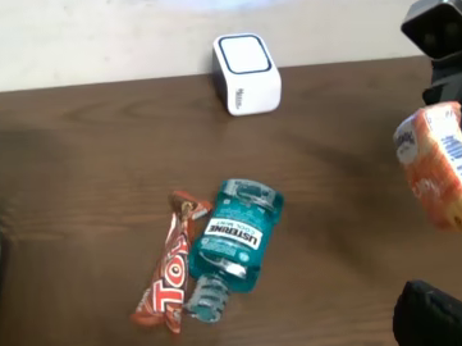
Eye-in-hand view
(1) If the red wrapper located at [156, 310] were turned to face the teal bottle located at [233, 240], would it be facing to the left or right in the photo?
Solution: right
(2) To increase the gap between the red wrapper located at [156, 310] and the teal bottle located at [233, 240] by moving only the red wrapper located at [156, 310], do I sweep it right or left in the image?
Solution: left
